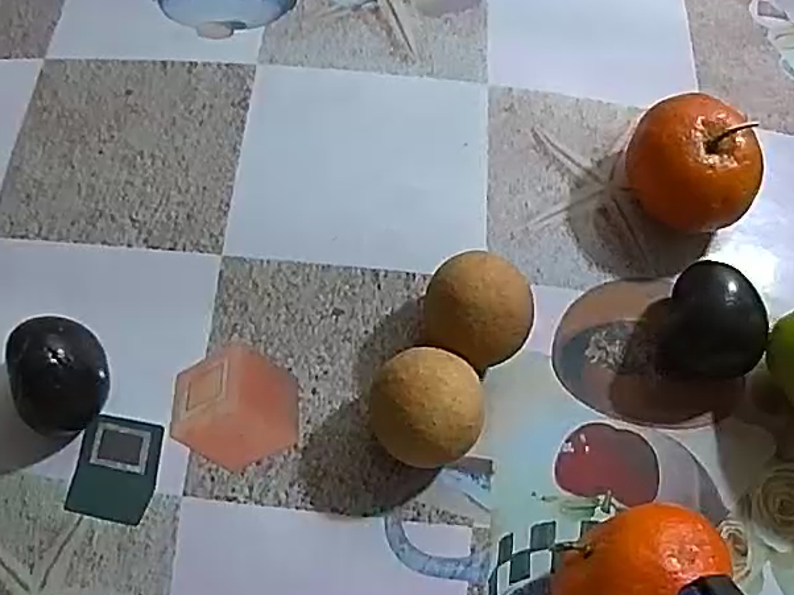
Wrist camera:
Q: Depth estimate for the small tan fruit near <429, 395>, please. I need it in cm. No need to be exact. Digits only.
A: 17
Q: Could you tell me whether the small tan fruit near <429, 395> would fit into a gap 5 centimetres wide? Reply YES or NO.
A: YES
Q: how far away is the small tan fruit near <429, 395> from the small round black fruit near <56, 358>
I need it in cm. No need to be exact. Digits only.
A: 8
